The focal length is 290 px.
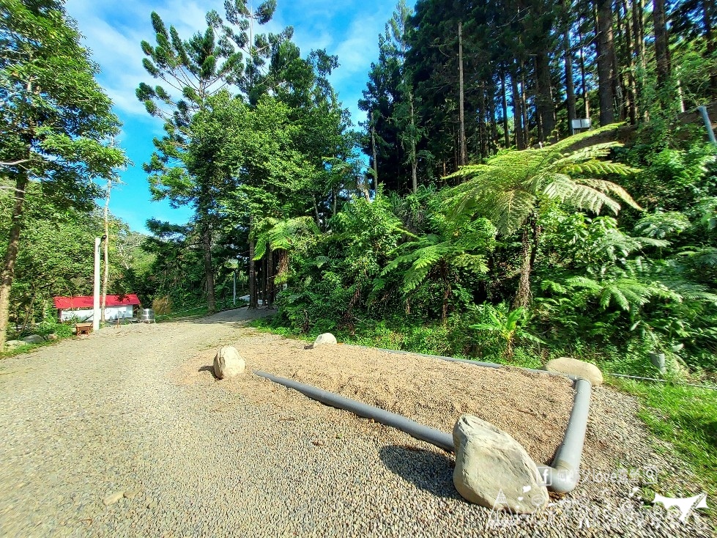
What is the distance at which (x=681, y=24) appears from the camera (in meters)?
9.52

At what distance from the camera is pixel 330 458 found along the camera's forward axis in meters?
2.19

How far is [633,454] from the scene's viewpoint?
1.92 metres

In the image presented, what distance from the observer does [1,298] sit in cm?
782

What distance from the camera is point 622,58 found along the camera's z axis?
1139 centimetres

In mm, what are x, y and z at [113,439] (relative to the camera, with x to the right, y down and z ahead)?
(-2349, 1635, 2824)

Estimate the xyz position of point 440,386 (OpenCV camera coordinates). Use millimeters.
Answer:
(847, 1214, 3039)

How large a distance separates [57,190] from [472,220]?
34.6 ft

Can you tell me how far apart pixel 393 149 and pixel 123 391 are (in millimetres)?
15342

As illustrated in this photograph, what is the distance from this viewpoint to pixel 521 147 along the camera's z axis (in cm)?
1306

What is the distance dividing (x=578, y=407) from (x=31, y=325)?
20.4 metres

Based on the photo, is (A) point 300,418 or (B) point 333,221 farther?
(B) point 333,221

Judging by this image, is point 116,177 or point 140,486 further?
point 116,177

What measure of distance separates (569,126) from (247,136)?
470 inches

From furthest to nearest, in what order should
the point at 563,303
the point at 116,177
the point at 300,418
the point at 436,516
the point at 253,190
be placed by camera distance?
the point at 253,190, the point at 116,177, the point at 563,303, the point at 300,418, the point at 436,516

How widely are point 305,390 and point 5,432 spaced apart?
10.7ft

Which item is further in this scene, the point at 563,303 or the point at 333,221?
the point at 333,221

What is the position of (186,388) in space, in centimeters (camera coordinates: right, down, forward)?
(-242, 167, 414)

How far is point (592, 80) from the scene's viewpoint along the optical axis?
12.6 meters

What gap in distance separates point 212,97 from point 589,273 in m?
16.1

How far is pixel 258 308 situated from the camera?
54.2 ft

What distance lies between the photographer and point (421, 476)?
1.89m

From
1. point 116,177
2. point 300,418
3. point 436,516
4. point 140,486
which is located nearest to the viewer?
point 436,516
